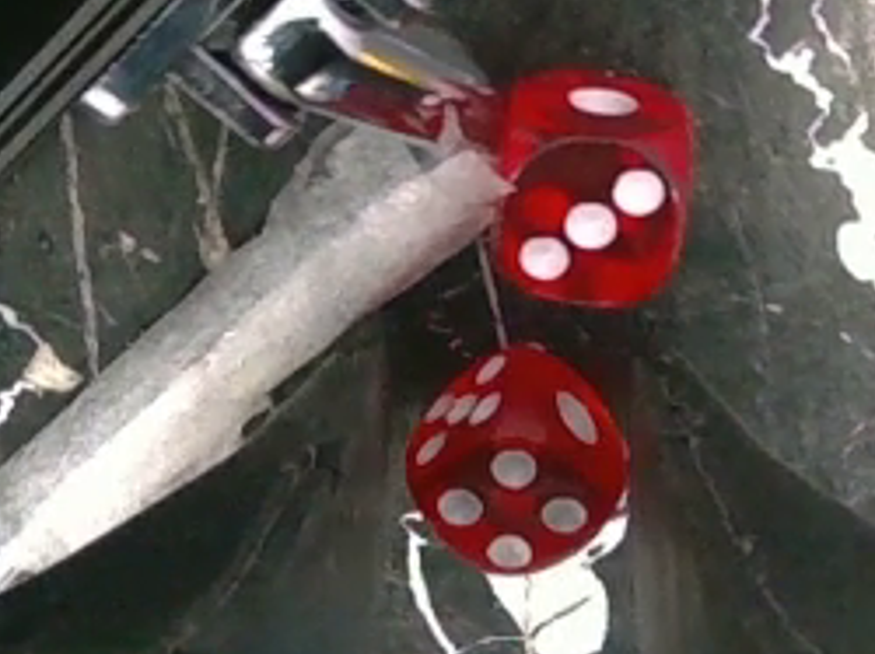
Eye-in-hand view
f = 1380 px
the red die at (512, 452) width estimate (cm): 2
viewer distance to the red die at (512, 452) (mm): 140
